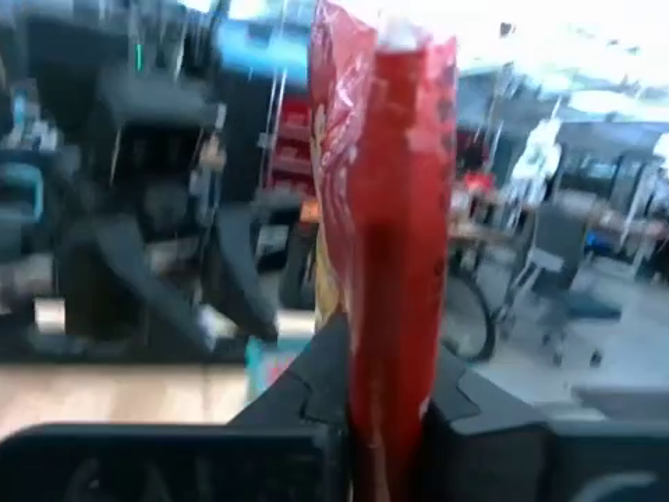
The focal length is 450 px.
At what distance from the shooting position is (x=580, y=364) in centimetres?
307.4

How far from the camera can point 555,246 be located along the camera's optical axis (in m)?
3.274

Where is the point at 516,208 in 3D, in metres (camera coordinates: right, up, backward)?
(1.398, 0.327, -3.537)

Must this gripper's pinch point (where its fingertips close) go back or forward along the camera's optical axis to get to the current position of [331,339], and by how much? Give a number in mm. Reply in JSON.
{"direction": "back", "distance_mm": 22}

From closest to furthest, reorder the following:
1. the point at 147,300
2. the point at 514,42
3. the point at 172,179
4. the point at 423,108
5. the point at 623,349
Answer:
1. the point at 423,108
2. the point at 147,300
3. the point at 172,179
4. the point at 623,349
5. the point at 514,42

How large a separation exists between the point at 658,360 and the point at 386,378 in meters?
4.166

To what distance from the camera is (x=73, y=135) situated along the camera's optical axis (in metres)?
0.243

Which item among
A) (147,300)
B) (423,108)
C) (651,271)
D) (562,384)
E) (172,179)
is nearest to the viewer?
(423,108)

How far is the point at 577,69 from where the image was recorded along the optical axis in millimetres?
4599

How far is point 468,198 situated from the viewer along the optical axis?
371.4cm

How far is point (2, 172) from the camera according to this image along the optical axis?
2.059m

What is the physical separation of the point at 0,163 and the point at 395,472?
8.742 feet

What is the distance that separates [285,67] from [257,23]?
0.429 metres

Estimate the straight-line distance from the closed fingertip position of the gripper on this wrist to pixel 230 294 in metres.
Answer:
0.127

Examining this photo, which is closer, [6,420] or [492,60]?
[6,420]

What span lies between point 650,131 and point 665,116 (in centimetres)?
19.5

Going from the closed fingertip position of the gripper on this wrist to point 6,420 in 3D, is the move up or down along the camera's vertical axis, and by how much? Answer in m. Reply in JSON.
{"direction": "down", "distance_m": 0.141}

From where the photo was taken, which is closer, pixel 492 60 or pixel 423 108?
pixel 423 108

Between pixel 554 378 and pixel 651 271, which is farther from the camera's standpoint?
pixel 651 271

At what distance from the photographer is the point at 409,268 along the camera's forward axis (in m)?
0.061

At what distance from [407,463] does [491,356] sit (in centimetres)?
309.9

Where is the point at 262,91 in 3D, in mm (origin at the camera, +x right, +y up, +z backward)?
(-612, 1351, -3791)

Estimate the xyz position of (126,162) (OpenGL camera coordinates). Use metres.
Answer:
(-0.104, 0.044, -0.220)

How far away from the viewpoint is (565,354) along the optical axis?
3.190 m

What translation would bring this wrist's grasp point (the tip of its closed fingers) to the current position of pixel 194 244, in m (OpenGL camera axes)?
(-0.082, 0.023, -0.135)

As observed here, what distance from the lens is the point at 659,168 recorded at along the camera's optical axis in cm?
492.4

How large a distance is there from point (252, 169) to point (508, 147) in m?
2.522
